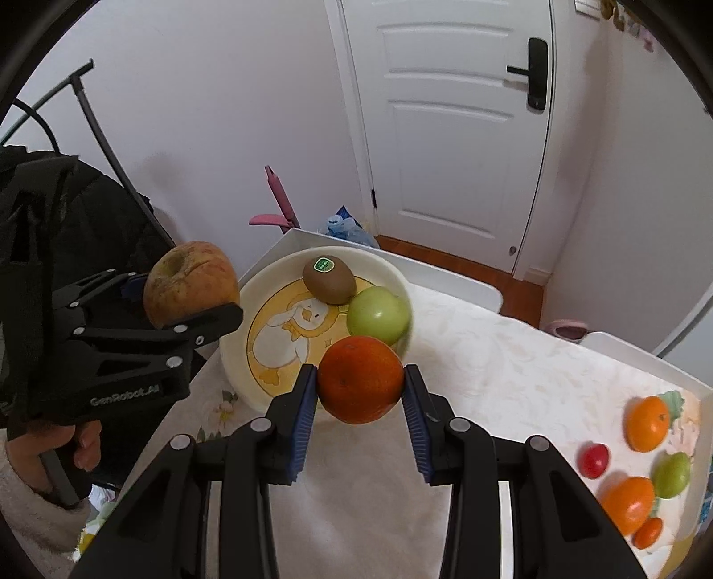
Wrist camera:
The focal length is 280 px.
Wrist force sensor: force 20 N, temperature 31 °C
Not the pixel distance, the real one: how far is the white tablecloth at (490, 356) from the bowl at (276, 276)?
9.9 in or so.
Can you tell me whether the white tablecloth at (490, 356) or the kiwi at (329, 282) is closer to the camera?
The closer one is the white tablecloth.
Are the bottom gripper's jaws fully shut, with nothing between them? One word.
No
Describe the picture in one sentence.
A gripper holds a round orange-red fruit near a duck-patterned plate on a white-covered table, while another gripper at the left holds an apple and more fruit sits at the right.
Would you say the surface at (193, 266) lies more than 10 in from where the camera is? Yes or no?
No.
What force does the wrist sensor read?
20 N
